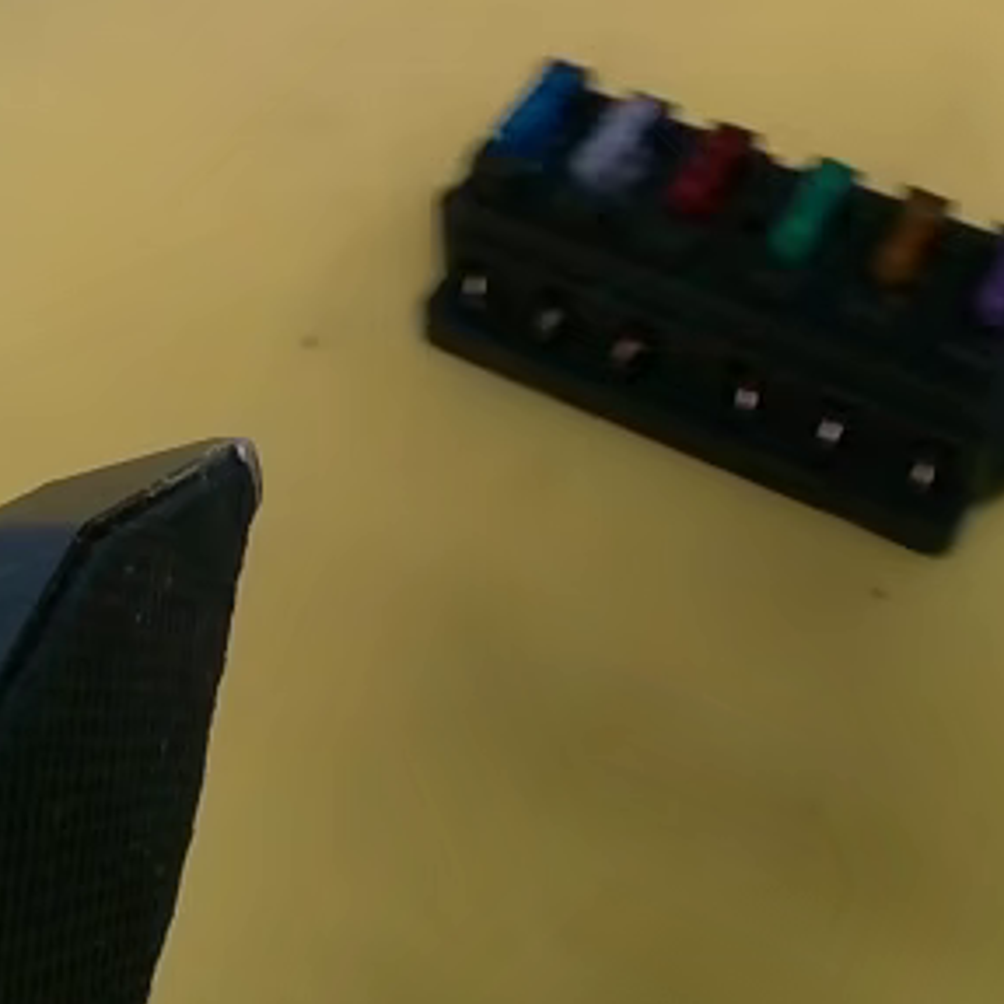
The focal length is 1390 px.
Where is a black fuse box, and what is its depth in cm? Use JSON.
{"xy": [795, 327], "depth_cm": 21.1}
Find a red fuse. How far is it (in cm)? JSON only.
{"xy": [704, 180], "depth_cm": 22.0}
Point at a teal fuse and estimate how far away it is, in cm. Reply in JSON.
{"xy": [827, 180], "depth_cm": 21.9}
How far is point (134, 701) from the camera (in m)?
0.077
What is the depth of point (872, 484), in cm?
21.8
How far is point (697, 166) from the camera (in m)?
0.222
